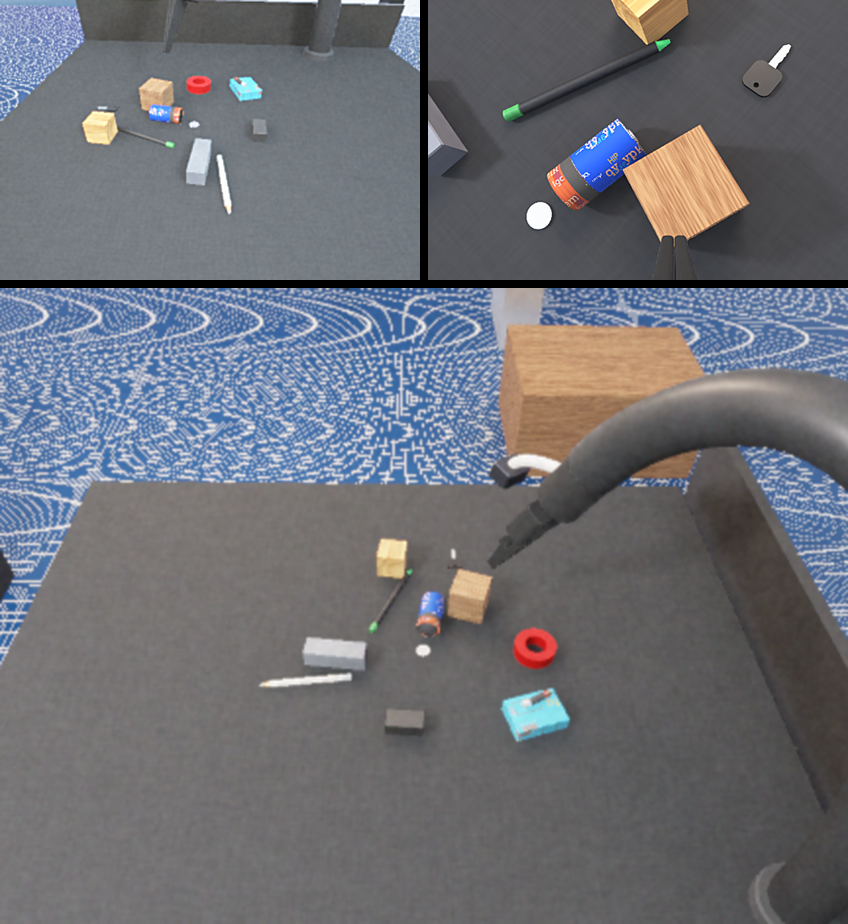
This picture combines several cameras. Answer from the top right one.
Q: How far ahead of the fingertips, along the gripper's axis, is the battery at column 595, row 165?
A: about 0.10 metres
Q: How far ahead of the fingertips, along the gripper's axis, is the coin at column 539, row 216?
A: about 0.12 metres
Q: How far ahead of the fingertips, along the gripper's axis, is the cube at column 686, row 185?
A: about 0.07 metres
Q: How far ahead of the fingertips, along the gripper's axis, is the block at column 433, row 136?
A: about 0.13 metres
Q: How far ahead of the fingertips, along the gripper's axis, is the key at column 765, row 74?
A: about 0.15 metres
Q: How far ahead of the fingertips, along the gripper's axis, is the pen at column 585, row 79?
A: about 0.16 metres
